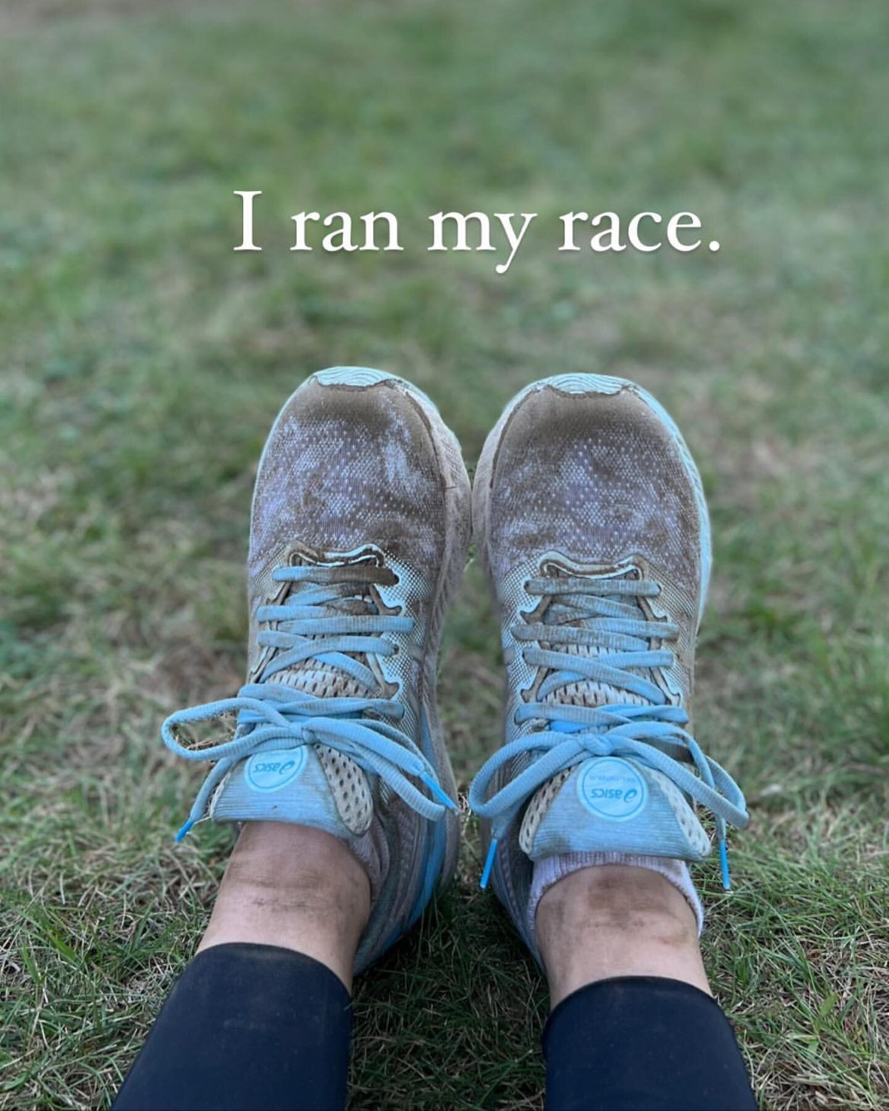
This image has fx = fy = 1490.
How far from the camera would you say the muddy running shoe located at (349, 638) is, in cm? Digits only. 65.7
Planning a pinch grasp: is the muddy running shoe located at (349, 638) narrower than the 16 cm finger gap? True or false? true
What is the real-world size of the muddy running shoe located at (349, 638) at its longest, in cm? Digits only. 26.8
